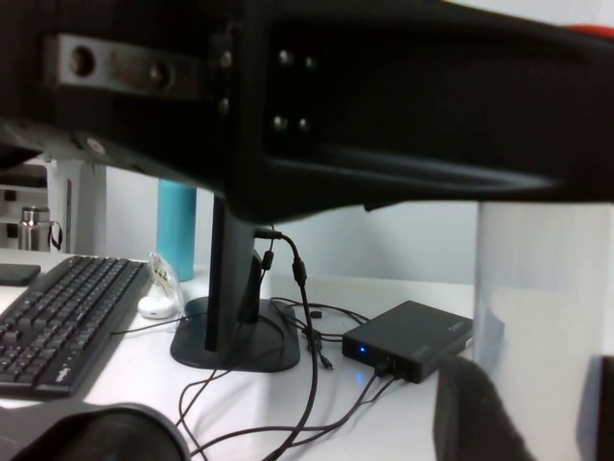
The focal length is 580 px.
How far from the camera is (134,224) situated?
3.525 ft

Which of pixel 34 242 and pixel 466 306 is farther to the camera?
pixel 34 242

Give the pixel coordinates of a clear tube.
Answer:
(531, 289)

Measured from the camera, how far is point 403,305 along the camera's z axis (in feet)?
2.57

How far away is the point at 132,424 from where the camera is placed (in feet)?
0.88

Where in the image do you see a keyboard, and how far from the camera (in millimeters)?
(58,317), 680 millimeters

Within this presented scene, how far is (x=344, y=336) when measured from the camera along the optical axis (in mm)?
675

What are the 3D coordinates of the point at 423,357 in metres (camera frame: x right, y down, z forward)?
(0.135, 0.131, 0.632)

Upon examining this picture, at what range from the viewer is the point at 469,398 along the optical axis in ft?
0.31

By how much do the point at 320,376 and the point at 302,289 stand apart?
16.9 cm

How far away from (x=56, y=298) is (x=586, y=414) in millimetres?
722

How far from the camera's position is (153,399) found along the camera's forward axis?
0.56 m

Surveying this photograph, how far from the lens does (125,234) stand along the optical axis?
1.08m

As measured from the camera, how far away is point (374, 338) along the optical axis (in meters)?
0.67

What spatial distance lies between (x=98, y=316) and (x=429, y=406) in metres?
0.39

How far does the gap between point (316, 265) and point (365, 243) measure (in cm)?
9.6

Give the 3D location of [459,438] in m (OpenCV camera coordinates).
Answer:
(0.023, 0.029, 0.083)

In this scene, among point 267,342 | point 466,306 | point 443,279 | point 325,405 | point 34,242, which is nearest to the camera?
point 325,405

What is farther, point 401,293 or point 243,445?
point 401,293
